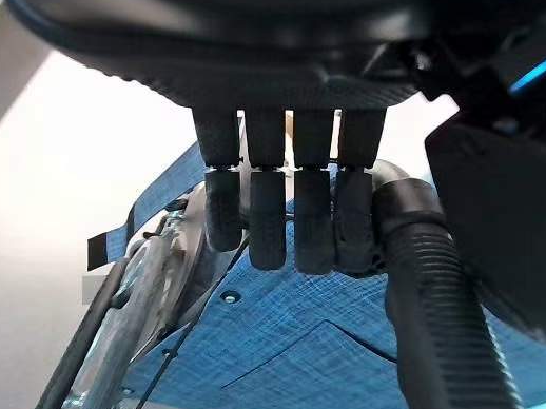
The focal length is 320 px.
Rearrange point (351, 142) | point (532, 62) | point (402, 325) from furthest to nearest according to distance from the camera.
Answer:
point (351, 142) > point (402, 325) > point (532, 62)

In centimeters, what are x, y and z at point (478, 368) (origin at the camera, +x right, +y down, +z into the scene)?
(3.8, 3.1, 5.6)

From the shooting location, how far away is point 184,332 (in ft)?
1.05

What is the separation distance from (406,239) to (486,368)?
37 mm

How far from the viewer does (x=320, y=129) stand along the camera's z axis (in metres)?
0.10

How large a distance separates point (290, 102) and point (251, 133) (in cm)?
3.7

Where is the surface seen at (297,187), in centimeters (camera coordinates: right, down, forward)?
(0.9, -0.6, 11.2)

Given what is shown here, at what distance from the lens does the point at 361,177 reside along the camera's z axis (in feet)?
0.35

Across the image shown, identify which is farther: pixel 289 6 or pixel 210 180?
pixel 210 180

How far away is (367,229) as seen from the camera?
101 millimetres

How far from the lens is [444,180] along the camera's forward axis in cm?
6.4

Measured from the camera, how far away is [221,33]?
0.175 ft

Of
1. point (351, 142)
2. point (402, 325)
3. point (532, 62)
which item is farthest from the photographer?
point (351, 142)

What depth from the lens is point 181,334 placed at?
32.3cm

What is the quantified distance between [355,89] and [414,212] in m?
0.04

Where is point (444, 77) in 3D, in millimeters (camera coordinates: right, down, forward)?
(30, -22, 56)

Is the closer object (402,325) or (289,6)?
(289,6)

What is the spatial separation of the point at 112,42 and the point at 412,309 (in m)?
0.08

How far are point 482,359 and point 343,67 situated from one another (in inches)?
2.42

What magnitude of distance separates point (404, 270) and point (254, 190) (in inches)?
2.23

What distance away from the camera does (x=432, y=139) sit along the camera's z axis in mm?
63

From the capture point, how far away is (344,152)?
0.355 feet

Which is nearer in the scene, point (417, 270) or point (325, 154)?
point (417, 270)
